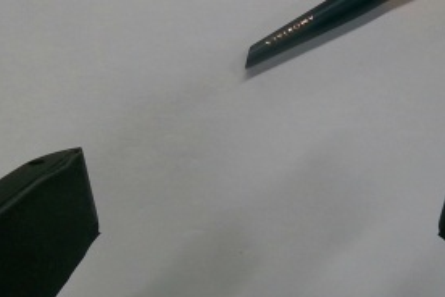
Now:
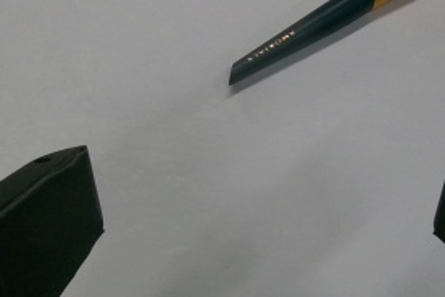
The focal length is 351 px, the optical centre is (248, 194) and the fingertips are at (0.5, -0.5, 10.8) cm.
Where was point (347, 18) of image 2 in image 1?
[367, 5]
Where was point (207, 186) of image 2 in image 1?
[220, 171]
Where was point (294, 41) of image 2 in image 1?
[312, 26]
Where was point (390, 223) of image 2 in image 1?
[398, 219]
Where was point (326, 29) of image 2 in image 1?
[345, 16]
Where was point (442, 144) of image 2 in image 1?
out of view
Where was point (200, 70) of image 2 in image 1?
[216, 52]
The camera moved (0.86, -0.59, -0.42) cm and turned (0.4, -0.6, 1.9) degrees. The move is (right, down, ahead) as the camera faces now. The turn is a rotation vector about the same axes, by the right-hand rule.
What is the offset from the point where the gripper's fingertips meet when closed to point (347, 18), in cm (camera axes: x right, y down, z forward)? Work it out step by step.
Match in image 1: (367, 5)
Lens distortion: small
Corrected for the turn = (367, 5) rotated by (-0.4, 0.6, -1.9) degrees = (364, 4)
Disparity in x = 364 − 347 = 17 px
Pixels from centre = 364 − 248 = 116 px
Depth = (focal length × move right − pixels from centre × move ahead) ÷ disparity = (351 × 0.86 − 116 × (-0.42)) ÷ 17 = (301.86 − (-48.72)) ÷ 17 = 350.58 ÷ 17 = 20.6 cm
Right of the camera = (x − centre x) × depth ÷ focal length = (347 − 248) × 20.6 ÷ 351 = 5.8 cm
Down from the camera = (y − centre y) × depth ÷ focal length = (18 − 194) × 20.6 ÷ 351 = -10.3 cm
From the fingertips = (right, down, depth) − fingertips = (5.8, -10.3, 20.6) − (0.5, -0.5, 10.8) = (5.3, -9.8, 9.8) cm
Between the fingers? no
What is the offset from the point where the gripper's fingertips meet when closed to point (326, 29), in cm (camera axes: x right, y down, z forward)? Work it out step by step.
Match in image 1: (345, 16)
Lens distortion: small
Corrected for the turn = (345, 16) rotated by (-0.4, 0.6, -1.9) degrees = (343, 15)
Disparity in x = 343 − 326 = 17 px
Pixels from centre = 343 − 248 = 95 px
Depth = (focal length × move right − pixels from centre × move ahead) ÷ disparity = (351 × 0.86 − 95 × (-0.42)) ÷ 17 = (301.86 − (-39.9)) ÷ 17 = 341.76 ÷ 17 = 20.1 cm
Right of the camera = (x − centre x) × depth ÷ focal length = (326 − 248) × 20.1 ÷ 351 = 4.5 cm
Down from the camera = (y − centre y) × depth ÷ focal length = (29 − 194) × 20.1 ÷ 351 = -9.4 cm
From the fingertips = (right, down, depth) − fingertips = (4.5, -9.4, 20.1) − (0.5, -0.5, 10.8) = (4.0, -8.9, 9.3) cm
Between the fingers? no
